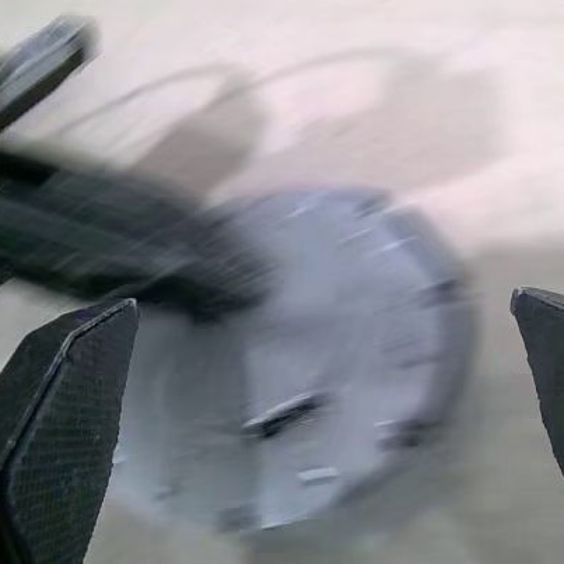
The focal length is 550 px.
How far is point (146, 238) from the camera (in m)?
0.118
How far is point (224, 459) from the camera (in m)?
0.114
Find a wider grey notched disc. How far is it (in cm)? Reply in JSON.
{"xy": [263, 414], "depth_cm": 11.6}
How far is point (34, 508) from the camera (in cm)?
6.2
